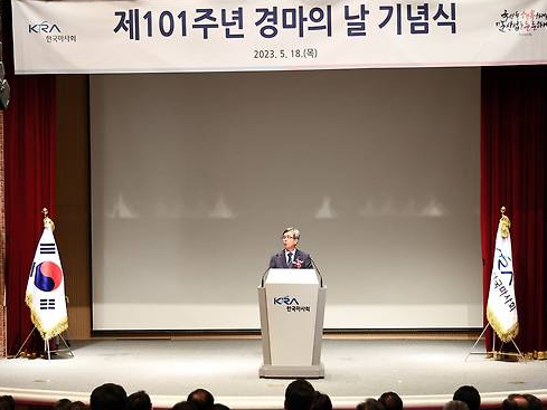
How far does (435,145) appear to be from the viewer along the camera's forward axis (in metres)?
11.2

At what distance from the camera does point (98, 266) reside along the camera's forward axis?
37.6 ft

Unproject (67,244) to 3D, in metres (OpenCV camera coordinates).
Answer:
(-2.34, 0.45, 11.47)

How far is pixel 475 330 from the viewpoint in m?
11.1

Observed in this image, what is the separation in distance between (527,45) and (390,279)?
3.64 metres

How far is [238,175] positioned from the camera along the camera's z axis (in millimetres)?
11350

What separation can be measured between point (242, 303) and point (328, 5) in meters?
4.05

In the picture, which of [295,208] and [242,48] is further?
[295,208]

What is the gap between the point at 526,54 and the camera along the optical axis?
27.7 feet

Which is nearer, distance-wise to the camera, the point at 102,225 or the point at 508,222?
the point at 508,222

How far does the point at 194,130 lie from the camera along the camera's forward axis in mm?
11366

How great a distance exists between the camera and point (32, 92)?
10.5 m

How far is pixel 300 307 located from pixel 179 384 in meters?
1.23

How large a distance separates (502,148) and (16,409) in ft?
17.8

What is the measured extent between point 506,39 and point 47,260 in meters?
4.93

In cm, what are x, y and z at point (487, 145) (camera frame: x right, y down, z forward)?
(219, -61, 1028)

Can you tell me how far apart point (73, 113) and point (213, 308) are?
2731mm

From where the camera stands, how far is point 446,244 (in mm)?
11194

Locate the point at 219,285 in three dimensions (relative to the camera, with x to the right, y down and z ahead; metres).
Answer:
(-0.61, 0.91, 11.38)

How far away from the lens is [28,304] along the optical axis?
33.0 feet
